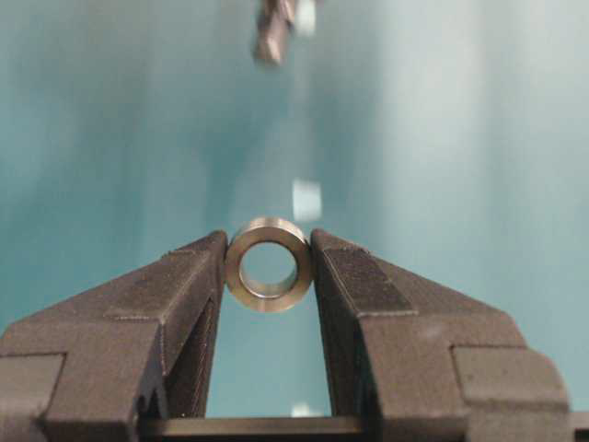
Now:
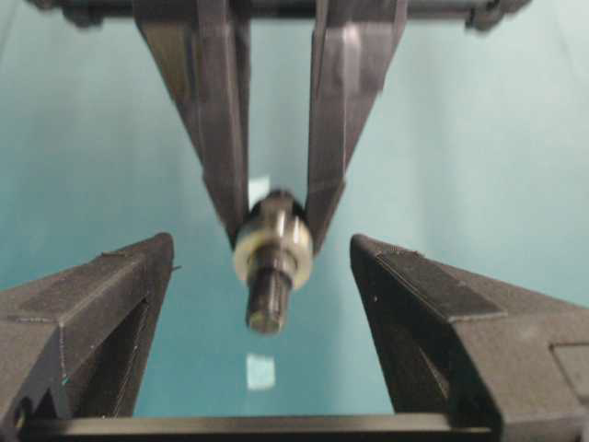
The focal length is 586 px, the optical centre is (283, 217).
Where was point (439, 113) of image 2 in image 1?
out of view
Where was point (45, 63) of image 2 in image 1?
out of view
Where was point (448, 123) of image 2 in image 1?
out of view
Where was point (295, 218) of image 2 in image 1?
moved
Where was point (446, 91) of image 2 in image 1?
out of view
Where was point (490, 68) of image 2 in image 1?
out of view
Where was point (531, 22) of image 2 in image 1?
out of view
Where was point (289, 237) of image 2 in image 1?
moved
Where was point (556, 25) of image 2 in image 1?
out of view
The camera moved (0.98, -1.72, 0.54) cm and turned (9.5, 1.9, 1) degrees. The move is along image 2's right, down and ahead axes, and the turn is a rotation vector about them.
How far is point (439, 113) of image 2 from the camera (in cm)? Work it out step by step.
Match in image 1: out of view, so can't triangulate
Depth ≈ 27.3 cm
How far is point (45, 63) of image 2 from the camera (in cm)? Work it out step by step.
Match in image 1: out of view, so can't triangulate
Depth ≈ 27.3 cm
